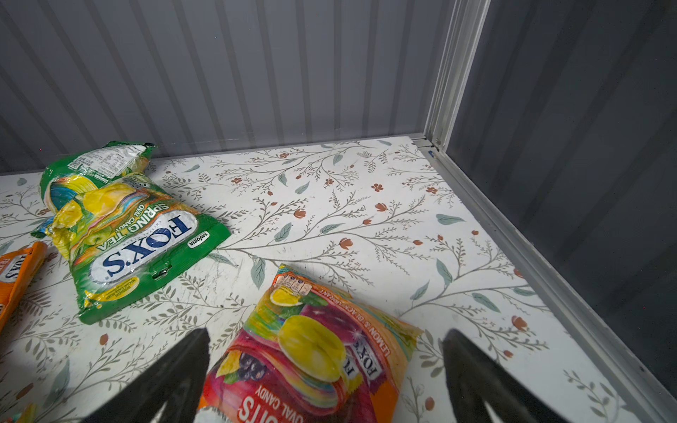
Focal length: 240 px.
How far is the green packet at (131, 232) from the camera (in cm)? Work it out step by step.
Physical size ≈ 12.7 cm
Opposite edges: (106, 184), (161, 287)
Size in pixels = √((161 - 106)² + (287 - 184)²) = 117 px
Depth = focal length × physical size / size in pixels = 240 × 12.7 / 117 = 26.1 cm
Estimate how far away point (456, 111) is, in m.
0.447
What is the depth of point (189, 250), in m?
0.257
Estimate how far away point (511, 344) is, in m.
0.192
